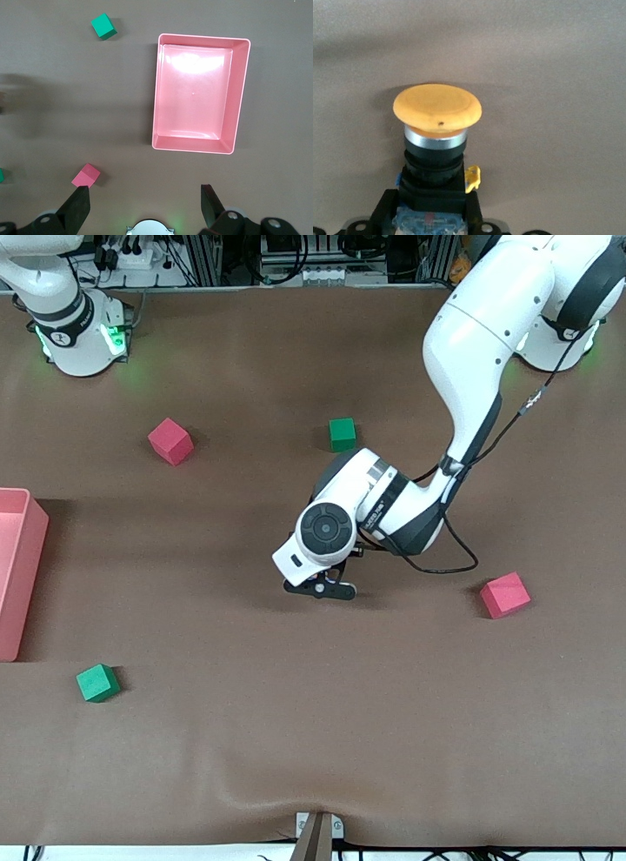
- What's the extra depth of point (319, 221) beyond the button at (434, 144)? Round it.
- 5 cm.
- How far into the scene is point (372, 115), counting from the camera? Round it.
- 14 cm.
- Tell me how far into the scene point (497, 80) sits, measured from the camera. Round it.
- 14 cm.
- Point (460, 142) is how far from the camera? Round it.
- 12 cm.
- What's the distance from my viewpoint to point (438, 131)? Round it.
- 11 cm.
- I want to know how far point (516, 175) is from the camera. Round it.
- 16 cm.
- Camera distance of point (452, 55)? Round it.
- 13 cm.
